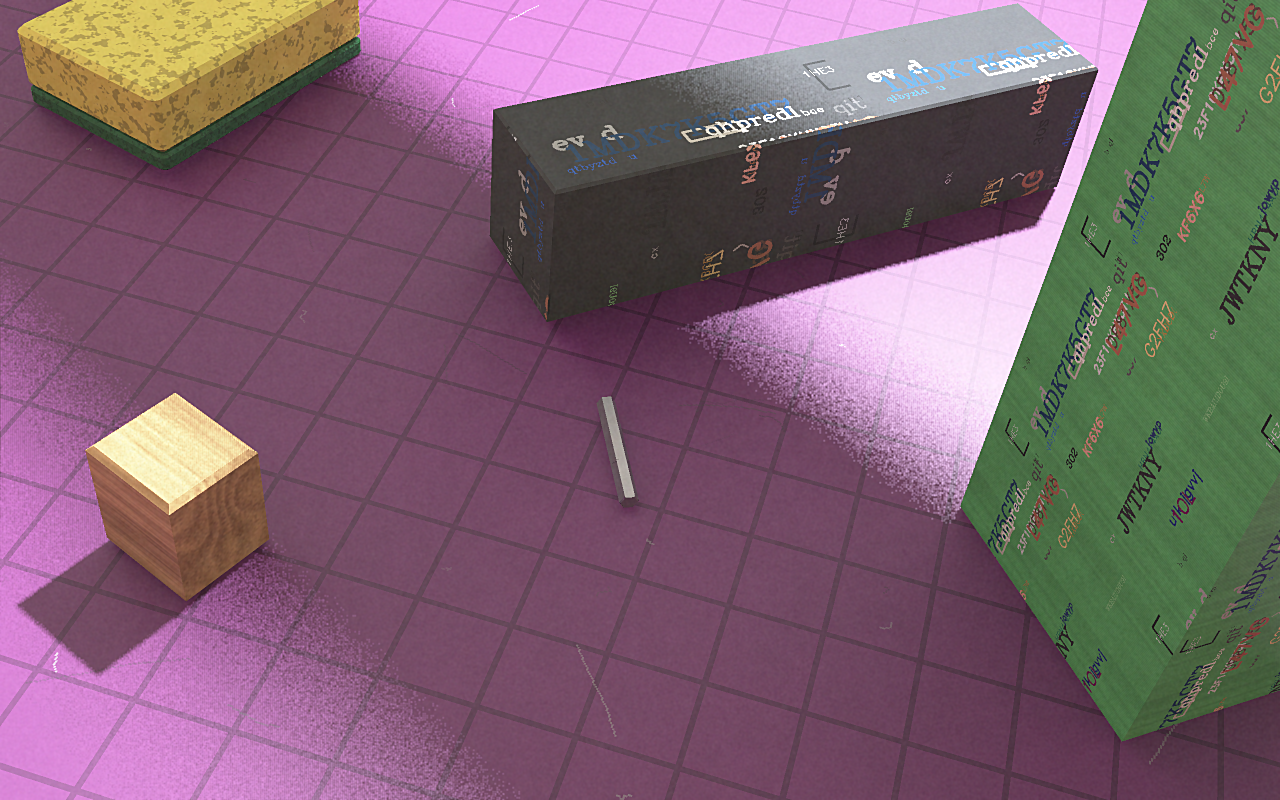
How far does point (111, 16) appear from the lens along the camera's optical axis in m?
0.452

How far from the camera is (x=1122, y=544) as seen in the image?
0.315 m

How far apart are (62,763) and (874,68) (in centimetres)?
28.7

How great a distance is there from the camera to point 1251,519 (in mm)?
277

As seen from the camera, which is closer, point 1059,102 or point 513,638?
point 513,638

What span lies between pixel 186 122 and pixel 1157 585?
0.302m

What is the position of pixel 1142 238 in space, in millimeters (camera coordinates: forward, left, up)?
(290, -98, 32)

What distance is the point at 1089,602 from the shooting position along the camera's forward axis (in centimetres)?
33.1

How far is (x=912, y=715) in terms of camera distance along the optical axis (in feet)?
1.085

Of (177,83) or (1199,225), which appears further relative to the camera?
(177,83)

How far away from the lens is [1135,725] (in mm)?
326

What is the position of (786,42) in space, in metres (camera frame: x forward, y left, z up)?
(0.530, -0.052, 0.128)

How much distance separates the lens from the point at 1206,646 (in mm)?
310

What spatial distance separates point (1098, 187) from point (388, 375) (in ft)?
0.616

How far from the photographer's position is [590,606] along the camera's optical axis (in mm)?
344

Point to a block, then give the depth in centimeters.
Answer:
[179,495], 31.4 centimeters

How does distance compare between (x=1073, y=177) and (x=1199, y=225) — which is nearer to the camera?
(x=1199, y=225)

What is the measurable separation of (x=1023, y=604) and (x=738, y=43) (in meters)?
0.251
